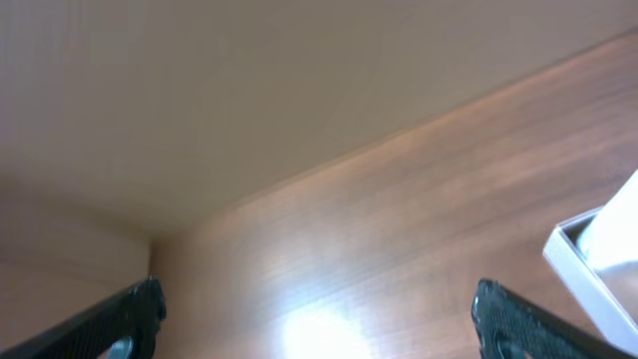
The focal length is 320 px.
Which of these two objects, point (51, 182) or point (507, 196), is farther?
point (51, 182)

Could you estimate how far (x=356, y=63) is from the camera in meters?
0.477

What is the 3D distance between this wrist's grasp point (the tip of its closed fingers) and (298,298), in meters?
0.522

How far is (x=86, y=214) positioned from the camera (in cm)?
65.6

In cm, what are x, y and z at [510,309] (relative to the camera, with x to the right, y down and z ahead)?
(4.6, 3.1, 7.7)

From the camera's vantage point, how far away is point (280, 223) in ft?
2.218

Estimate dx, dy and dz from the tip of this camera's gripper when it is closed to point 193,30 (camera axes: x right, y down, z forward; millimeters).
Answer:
(-153, -217, 298)

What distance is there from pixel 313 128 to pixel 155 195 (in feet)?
1.154

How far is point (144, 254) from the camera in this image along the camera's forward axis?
78.2cm

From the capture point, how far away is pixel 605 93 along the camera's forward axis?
0.511 meters

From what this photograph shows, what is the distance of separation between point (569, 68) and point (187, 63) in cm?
62.3

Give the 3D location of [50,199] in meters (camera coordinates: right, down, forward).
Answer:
(-0.503, 0.037, 0.598)

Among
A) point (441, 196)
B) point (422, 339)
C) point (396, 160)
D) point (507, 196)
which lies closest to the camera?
point (422, 339)

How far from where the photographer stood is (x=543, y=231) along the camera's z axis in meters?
0.463

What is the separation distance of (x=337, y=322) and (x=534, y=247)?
32.1cm

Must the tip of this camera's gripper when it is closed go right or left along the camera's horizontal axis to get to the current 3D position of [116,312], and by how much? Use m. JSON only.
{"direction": "left", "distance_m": 0.046}

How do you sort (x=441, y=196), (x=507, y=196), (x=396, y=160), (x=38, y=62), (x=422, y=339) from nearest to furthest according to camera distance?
(x=38, y=62)
(x=422, y=339)
(x=507, y=196)
(x=441, y=196)
(x=396, y=160)

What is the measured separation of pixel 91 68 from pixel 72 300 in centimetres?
48.7

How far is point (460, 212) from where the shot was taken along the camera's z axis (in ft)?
1.728

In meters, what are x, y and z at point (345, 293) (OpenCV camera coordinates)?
(0.044, 0.193, 0.550)

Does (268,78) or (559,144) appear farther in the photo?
(559,144)

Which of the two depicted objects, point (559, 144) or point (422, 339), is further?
point (559, 144)

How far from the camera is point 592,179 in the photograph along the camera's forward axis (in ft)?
1.527

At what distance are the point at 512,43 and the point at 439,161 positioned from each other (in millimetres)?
217

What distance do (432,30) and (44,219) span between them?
2.530 ft

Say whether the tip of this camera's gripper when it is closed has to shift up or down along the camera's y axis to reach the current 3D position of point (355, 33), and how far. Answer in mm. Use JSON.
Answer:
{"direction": "up", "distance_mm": 232}

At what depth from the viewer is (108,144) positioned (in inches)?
20.33
